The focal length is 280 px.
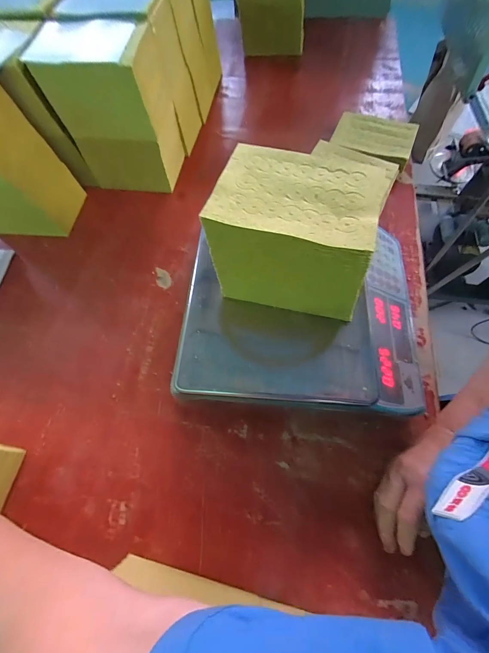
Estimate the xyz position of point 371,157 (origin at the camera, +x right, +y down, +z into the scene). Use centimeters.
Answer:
(24.7, -33.0, 55.3)

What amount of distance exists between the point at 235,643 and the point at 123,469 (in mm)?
295

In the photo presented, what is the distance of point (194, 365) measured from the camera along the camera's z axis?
13.02 inches

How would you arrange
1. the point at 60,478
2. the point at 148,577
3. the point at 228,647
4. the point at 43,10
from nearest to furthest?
the point at 228,647 → the point at 148,577 → the point at 60,478 → the point at 43,10

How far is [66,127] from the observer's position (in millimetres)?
484

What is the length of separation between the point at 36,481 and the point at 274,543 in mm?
324

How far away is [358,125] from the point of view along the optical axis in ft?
2.012

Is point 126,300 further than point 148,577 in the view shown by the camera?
Yes

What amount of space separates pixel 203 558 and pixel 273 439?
0.158m

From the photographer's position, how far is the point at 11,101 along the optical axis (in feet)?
1.407

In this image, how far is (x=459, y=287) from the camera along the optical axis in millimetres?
1202

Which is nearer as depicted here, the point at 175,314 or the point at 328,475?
the point at 328,475

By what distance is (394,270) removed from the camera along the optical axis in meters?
0.438

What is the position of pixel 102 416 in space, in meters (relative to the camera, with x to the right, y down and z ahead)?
(-0.206, 0.131, 0.411)

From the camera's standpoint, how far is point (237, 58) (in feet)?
2.509

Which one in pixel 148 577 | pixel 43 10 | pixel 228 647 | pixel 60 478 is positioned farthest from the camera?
pixel 43 10

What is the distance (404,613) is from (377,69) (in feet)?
3.644

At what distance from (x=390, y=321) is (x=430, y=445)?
6.21 inches

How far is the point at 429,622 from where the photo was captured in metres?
0.304

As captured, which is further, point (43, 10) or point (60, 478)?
point (43, 10)

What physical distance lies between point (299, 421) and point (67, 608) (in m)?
0.293

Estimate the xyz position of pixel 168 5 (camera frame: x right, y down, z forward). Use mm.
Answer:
(-119, -500, 442)

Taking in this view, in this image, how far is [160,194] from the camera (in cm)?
59.2
